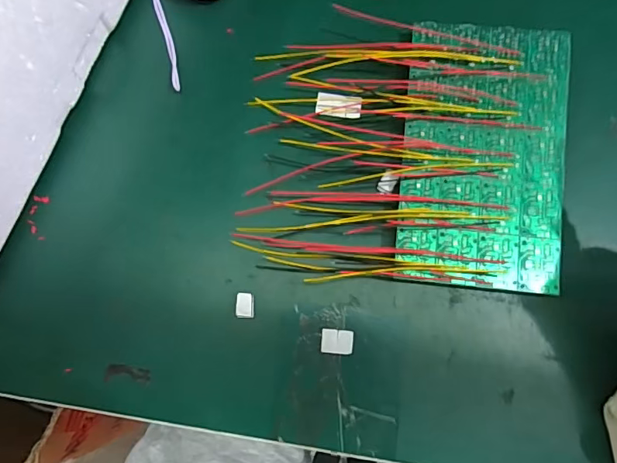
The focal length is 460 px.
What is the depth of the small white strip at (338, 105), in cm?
31.6
